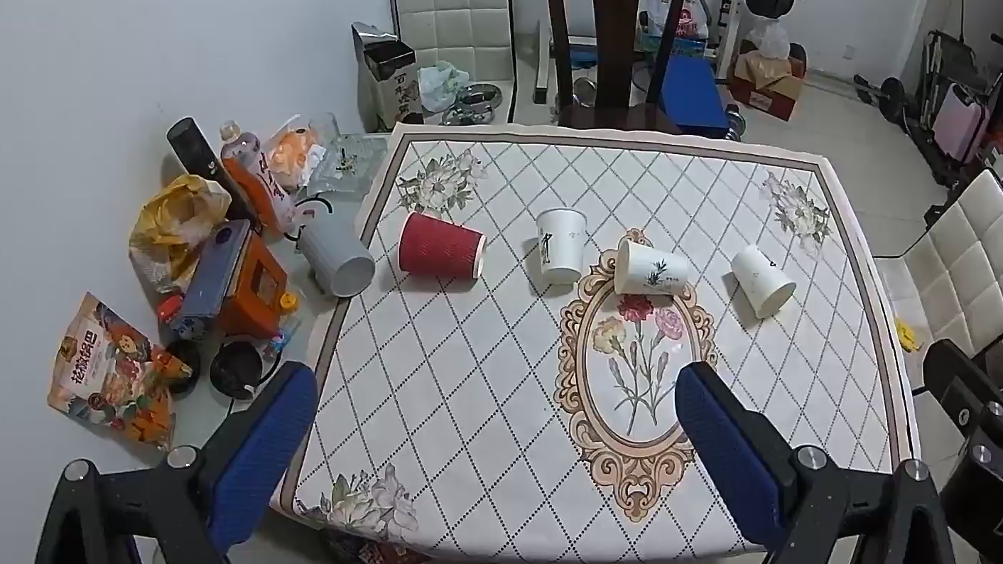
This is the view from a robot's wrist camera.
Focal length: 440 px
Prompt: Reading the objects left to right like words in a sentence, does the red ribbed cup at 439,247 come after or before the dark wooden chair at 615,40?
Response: Before.

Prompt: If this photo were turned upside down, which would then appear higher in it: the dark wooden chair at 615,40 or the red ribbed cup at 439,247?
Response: The red ribbed cup.

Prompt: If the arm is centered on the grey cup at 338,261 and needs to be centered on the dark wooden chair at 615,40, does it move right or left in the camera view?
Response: Right.

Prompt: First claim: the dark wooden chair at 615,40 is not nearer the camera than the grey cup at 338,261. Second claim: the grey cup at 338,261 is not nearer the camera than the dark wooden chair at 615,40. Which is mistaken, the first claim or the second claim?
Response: The second claim.

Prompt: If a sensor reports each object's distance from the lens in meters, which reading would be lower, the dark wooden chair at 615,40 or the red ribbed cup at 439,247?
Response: The red ribbed cup.

